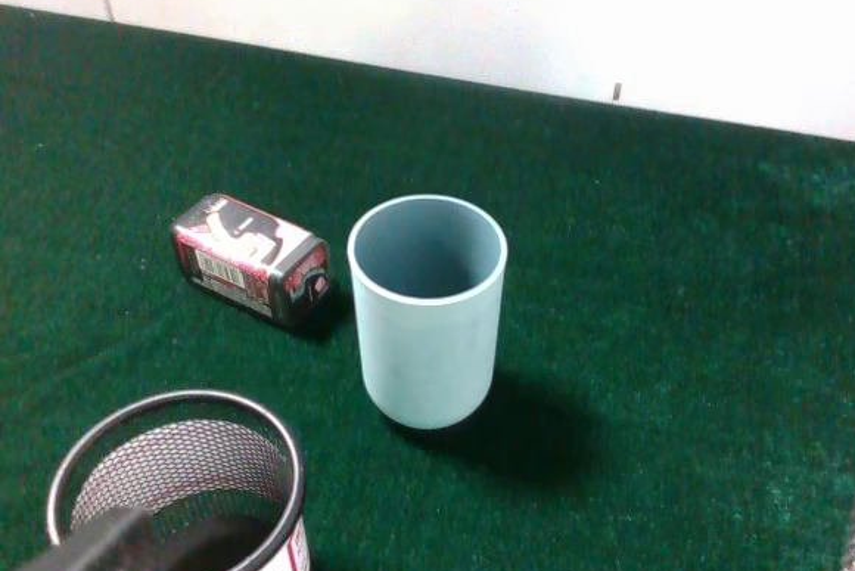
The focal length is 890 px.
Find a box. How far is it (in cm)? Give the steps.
Pixel: (243, 254)
Edges: (174, 223), (326, 292)
Size in the image = sqrt((326 - 174)^2 + (292 - 223)^2) = 167 px
True size ≈ 9.1 cm
Distance = focal length * true size / size in the image = 890 * 9.1 / 167 = 48.5 cm
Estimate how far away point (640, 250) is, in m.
0.557
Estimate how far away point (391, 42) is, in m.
0.671
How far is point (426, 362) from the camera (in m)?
0.405
